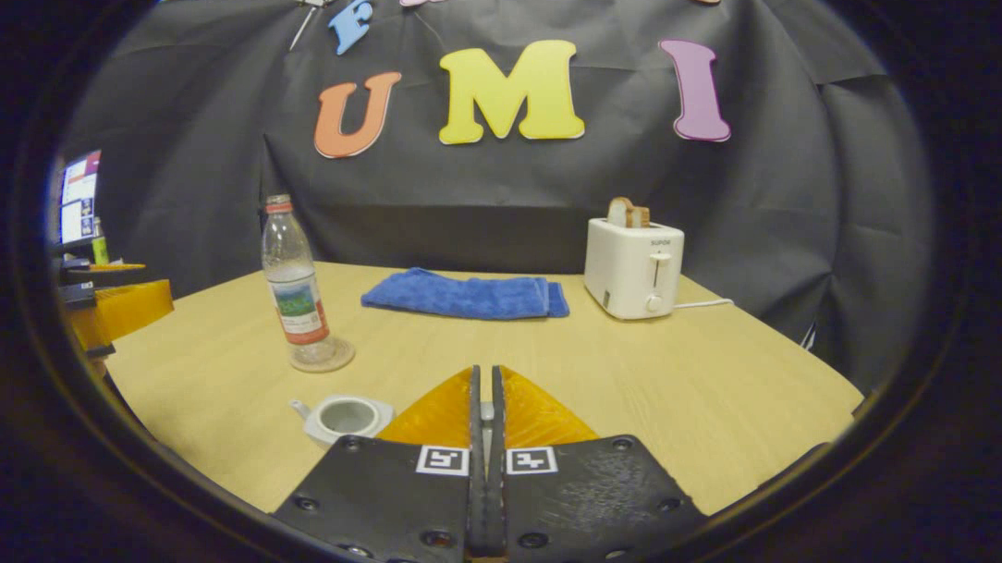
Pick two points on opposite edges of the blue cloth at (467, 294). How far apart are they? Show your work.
Physical size ~ 37.5 cm
Edges: (373, 287), (566, 302)
Size in the image = sqrt((566 - 373)**2 + (302 - 287)**2) = 194 px
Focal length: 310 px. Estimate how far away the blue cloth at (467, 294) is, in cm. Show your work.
Distance = focal length * physical size / size in the image = 310 * 37.5 / 194 = 59.9 cm
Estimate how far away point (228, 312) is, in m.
0.461
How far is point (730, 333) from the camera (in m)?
0.349
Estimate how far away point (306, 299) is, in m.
0.301
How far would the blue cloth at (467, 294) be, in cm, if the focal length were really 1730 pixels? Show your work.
Distance = focal length * physical size / size in the image = 1730 * 37.5 / 194 = 334.4 cm
